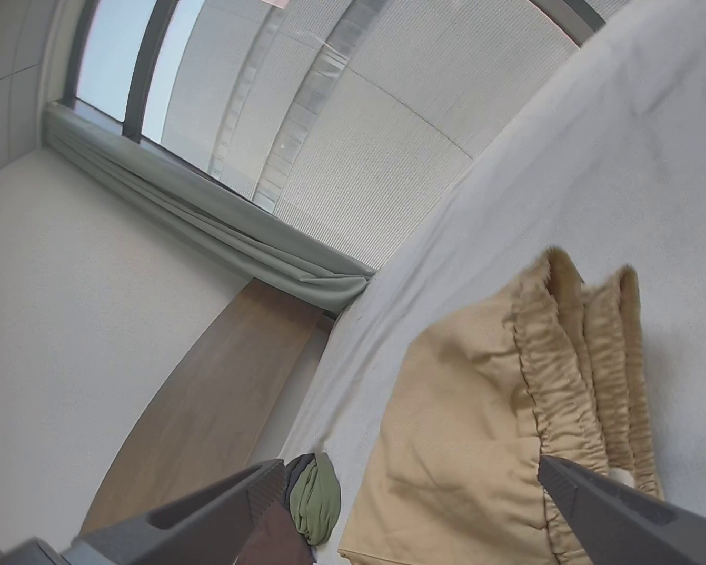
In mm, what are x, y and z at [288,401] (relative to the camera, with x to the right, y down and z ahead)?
(-275, 470, 1048)

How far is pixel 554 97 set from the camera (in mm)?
473

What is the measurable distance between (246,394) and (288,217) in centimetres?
79.6

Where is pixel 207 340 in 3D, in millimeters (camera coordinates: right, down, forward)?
(-592, 212, 1043)

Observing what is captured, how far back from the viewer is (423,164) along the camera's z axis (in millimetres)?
1002

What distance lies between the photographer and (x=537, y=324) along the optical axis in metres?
0.11

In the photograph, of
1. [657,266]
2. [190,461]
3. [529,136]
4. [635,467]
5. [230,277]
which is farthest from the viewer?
[230,277]

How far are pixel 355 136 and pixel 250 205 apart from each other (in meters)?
0.52

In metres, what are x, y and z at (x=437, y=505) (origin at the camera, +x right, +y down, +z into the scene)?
(0.043, 0.124, 0.116)

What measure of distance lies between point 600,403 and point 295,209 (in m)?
1.31

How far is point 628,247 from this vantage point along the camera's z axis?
0.13 metres

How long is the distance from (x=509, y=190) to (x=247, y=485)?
1.598ft

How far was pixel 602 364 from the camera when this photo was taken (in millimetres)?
82

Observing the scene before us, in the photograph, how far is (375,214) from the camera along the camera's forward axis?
3.814ft

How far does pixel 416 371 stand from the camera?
0.849ft

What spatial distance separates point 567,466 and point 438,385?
0.504ft

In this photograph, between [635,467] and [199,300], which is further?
[199,300]

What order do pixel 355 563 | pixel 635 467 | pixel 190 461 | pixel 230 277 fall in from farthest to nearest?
1. pixel 230 277
2. pixel 190 461
3. pixel 355 563
4. pixel 635 467

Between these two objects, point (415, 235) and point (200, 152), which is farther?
point (200, 152)

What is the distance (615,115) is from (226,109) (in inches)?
55.02

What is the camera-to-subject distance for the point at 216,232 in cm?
122.2

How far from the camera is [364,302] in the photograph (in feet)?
3.31
